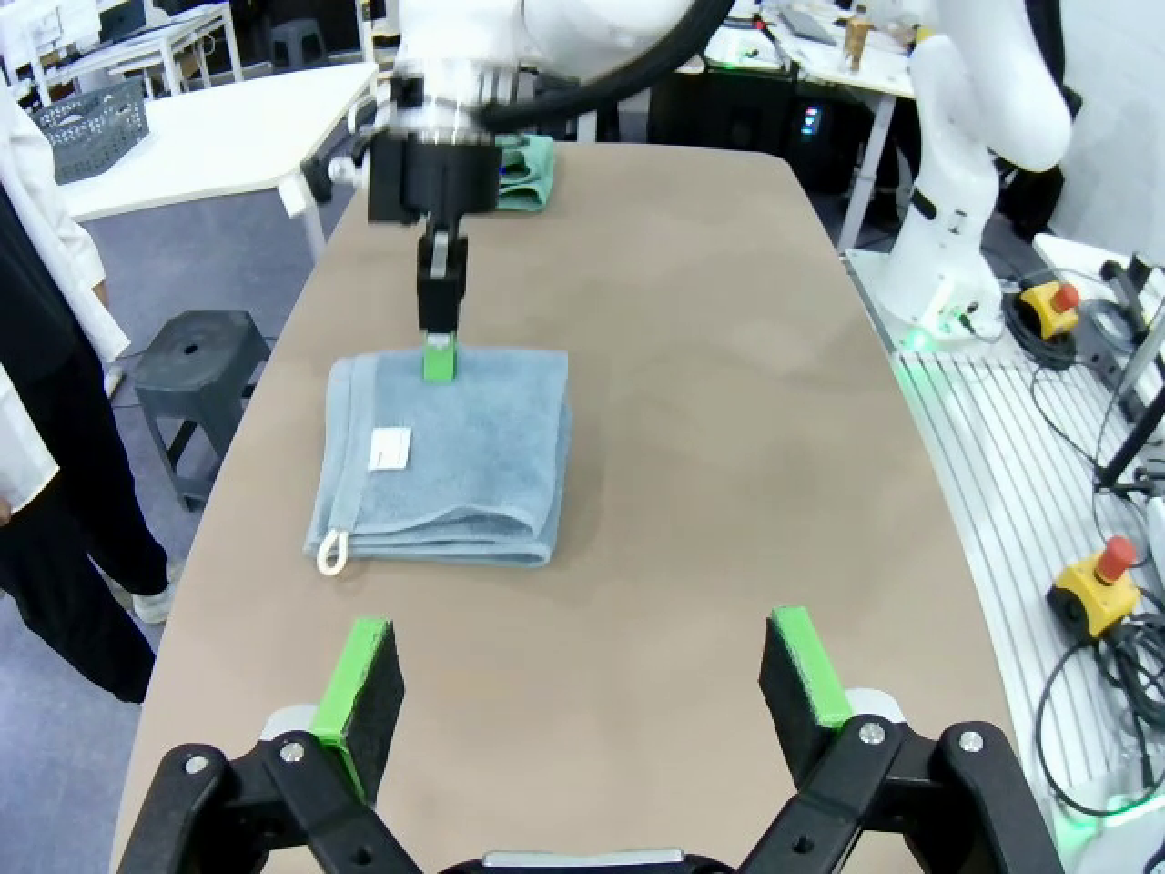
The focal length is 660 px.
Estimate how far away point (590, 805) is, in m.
0.34
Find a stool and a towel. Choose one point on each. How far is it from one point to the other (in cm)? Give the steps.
Stool: at (297, 40), depth ≈ 295.9 cm
Towel: at (470, 490), depth ≈ 45.4 cm
Difference across the image ≈ 275.7 cm
Depth difference = 295.9 − 45.4 = 250.5 cm
Distance = √(difference across the image² + depth difference²) = √(275.7² + 250.5²) = 372.5 cm
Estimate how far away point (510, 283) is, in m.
0.66
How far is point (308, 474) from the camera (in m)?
0.49
